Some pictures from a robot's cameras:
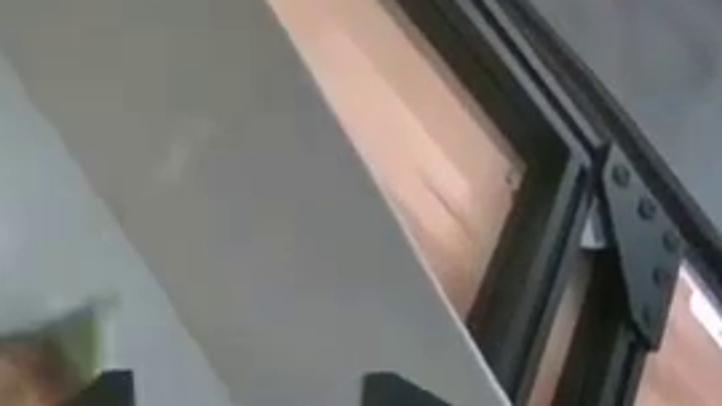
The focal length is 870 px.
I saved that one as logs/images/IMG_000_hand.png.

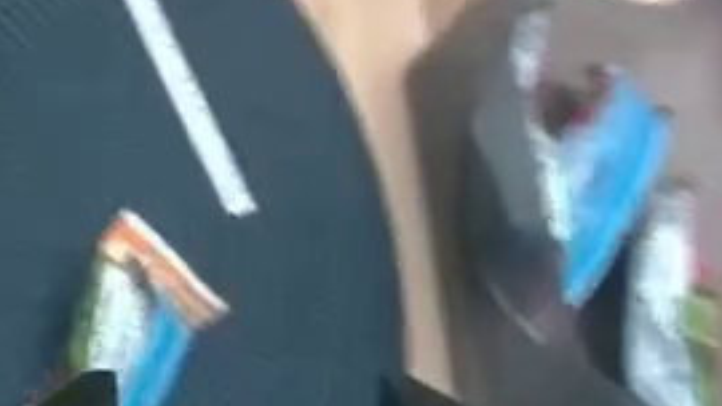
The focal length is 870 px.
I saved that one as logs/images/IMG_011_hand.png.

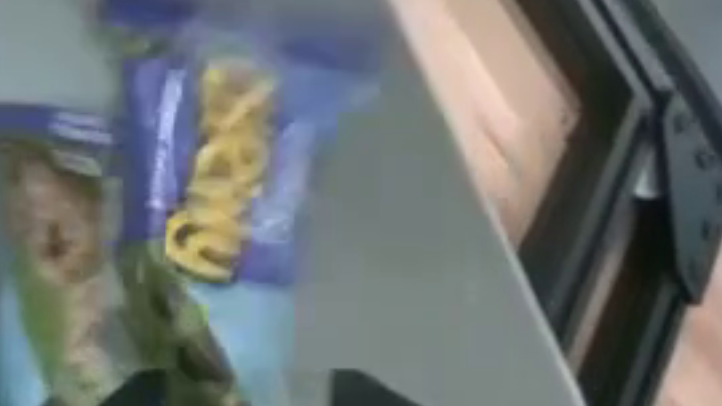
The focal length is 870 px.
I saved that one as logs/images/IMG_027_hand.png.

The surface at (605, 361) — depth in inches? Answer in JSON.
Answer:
{"answer_in": 13.4}
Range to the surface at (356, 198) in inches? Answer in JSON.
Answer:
{"answer_in": 7.8}
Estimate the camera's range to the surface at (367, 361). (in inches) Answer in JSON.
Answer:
{"answer_in": 8.4}
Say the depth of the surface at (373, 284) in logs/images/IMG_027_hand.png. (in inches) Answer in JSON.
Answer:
{"answer_in": 8.1}
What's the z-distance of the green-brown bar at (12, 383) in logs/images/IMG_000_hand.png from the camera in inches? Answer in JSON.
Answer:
{"answer_in": 7.6}
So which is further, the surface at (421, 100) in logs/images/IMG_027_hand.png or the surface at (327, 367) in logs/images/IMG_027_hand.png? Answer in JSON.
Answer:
{"answer": "surface at (327, 367) in logs/images/IMG_027_hand.png"}
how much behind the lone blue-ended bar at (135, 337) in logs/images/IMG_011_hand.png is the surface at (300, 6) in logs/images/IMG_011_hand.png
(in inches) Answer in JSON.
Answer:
{"answer_in": 4.6}
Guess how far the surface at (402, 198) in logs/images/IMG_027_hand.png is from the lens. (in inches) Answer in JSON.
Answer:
{"answer_in": 7.6}
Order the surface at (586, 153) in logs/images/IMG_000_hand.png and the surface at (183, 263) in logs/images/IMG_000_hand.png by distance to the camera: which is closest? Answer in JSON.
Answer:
{"answer": "surface at (183, 263) in logs/images/IMG_000_hand.png"}
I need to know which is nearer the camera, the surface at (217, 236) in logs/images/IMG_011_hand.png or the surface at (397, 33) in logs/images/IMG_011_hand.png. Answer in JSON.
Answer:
{"answer": "surface at (217, 236) in logs/images/IMG_011_hand.png"}
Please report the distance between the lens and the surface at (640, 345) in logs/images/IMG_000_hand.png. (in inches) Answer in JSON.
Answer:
{"answer_in": 14.5}
